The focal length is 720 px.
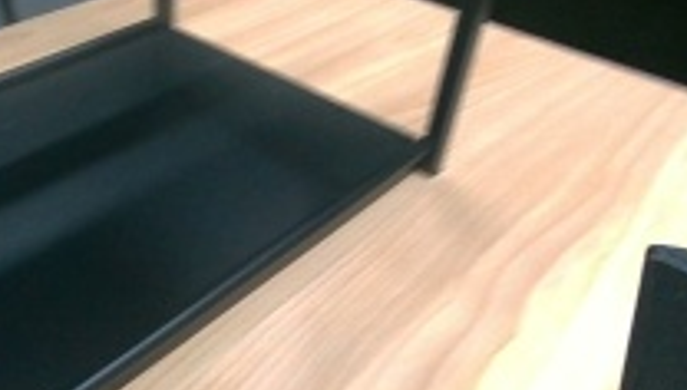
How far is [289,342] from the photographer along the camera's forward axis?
0.24m

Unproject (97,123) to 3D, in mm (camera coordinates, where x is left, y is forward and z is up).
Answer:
(113, 318, 33)

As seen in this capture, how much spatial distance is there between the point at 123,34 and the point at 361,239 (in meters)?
0.20

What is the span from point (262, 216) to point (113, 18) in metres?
0.23

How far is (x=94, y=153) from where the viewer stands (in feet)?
0.98

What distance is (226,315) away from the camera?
0.24 m

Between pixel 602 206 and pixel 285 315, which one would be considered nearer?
pixel 285 315

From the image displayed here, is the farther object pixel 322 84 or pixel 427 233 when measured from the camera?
pixel 322 84

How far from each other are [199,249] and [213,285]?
20mm

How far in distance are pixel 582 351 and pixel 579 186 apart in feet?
0.36

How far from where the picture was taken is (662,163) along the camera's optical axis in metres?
0.38

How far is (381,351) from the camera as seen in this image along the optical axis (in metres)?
0.24

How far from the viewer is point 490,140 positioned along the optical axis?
1.220 feet

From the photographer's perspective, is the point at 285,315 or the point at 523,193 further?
the point at 523,193

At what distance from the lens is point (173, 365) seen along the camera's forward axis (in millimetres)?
223

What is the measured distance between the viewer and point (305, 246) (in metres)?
0.28

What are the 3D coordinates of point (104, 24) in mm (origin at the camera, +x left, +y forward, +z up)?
(150, 433, 107)

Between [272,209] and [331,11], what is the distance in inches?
9.60

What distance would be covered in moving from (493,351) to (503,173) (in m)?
0.12

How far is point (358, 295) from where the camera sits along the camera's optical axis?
0.867 feet

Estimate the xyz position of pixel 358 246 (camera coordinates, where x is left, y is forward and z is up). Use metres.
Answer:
(-0.005, 0.287, -0.020)
